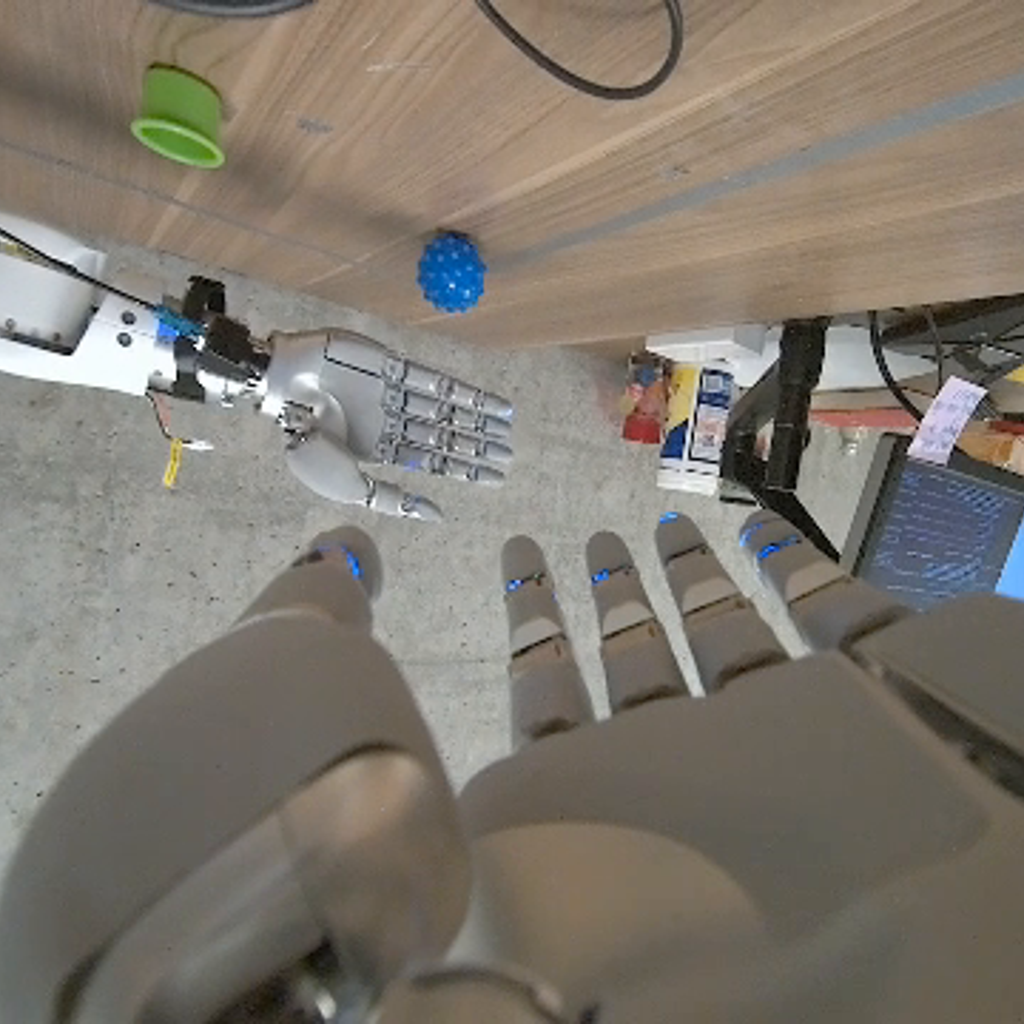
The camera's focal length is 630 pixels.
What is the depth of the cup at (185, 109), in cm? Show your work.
Real size ~ 5.1 cm
Edge pixels: (173, 160), (194, 74)
Size in the image = sqrt((194 - 173)**2 + (160 - 74)**2) = 89 px
Distance = focal length * real size / size in the image = 630 * 5.1 / 89 = 36.1 cm
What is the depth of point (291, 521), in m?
0.933
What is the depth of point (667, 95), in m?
0.318
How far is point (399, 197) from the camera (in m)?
0.497
